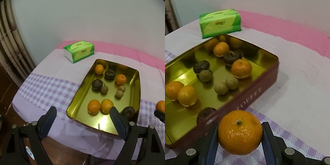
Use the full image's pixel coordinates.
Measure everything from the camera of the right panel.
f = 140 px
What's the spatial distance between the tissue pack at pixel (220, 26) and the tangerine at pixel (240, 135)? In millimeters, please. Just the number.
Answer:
389
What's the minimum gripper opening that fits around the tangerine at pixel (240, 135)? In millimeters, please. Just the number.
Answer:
36
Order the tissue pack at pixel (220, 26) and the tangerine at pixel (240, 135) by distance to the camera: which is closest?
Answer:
tangerine
